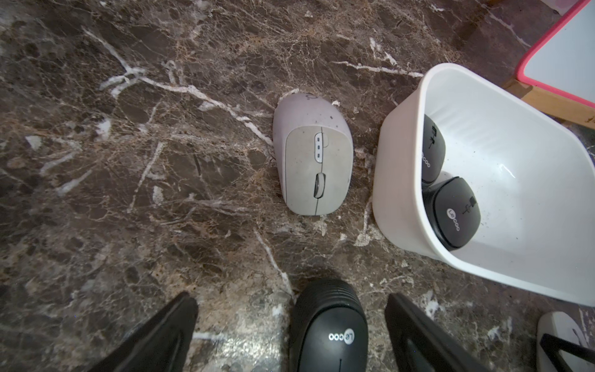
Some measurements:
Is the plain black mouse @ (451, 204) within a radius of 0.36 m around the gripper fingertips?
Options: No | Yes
Yes

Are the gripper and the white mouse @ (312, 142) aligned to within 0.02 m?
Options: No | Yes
No

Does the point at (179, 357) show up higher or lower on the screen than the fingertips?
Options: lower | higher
lower

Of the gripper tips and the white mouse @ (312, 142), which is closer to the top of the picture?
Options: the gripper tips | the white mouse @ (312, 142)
the white mouse @ (312, 142)

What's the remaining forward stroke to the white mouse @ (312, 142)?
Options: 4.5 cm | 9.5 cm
9.5 cm

